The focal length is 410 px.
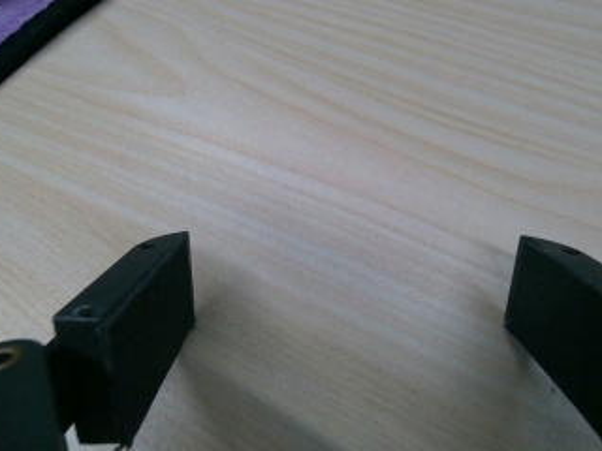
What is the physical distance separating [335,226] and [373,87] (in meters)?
0.058

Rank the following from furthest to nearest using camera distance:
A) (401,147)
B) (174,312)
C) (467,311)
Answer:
(401,147), (467,311), (174,312)

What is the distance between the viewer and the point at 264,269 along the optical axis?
11.0cm

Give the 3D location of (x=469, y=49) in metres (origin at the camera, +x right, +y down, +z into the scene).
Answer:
(0.063, -0.066, 0.152)

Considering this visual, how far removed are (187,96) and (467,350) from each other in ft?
0.386

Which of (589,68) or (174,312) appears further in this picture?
(589,68)

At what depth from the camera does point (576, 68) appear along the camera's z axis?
14.6cm

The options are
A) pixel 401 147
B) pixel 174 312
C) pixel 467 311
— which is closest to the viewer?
pixel 174 312

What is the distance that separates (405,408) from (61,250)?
0.323 ft

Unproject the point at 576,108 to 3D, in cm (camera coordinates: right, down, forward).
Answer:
(9.4, -4.0, 13.7)

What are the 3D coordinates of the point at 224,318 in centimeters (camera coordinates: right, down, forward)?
(-1.9, 2.4, 10.4)

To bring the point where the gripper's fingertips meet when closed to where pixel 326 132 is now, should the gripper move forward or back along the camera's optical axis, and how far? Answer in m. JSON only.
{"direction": "forward", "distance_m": 0.021}

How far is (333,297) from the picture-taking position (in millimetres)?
106

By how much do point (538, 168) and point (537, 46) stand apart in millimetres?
60

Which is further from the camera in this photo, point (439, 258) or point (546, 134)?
point (546, 134)

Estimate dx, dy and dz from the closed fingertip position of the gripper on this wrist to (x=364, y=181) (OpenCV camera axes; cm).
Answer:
(0.8, -2.0, 1.1)

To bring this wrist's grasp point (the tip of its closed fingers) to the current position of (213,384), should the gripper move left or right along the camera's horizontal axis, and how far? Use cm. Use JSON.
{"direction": "left", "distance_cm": 3.2}

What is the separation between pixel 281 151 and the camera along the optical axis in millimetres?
129

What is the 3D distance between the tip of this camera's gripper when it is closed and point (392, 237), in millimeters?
15

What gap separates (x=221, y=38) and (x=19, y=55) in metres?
0.073

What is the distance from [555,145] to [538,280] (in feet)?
0.236

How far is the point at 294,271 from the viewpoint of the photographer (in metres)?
0.110

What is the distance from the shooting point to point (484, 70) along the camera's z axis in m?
0.146

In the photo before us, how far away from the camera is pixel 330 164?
12.7cm

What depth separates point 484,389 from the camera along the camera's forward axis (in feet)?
0.310

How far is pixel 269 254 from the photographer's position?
11.2 cm

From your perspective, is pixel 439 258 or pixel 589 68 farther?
pixel 589 68
